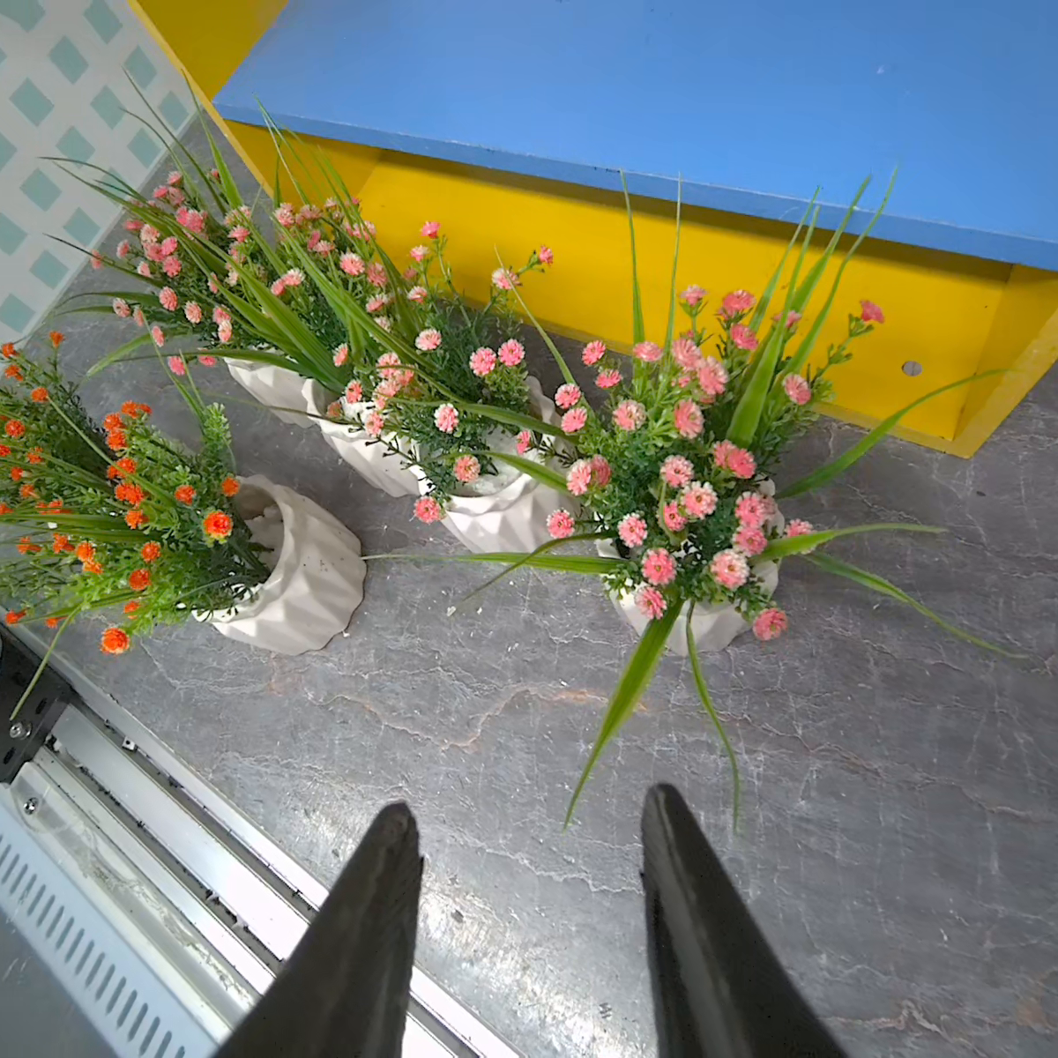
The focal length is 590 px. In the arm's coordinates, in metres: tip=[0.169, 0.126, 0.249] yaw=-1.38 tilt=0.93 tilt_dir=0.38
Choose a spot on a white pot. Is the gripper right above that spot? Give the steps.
White pot: at (298, 611)
Going straight down, the gripper lands at: (636, 825)
Offset right in the image ≈ -0.183 m
Offset up in the image ≈ 0.104 m
Image right, in the arm's axes = (cos(yaw), sin(yaw)) = (cos(-1.38), sin(-1.38)) = (0.190, -0.982)
Image up, in the arm's axes = (-sin(yaw), cos(yaw)) = (0.982, 0.190)
Move = offset right · image right + offset up · image up = -0.183 · (0.190, -0.982) + 0.104 · (0.982, 0.190) = (0.067, 0.199) m
New position = tip + move = (0.169, 0.126) + (0.067, 0.199) = (0.236, 0.325) m
Distance to move = √(0.067² + 0.199²) = 0.210 m
Lined up (within 0.02 m)? 0.210 ≥ 0.02, so no
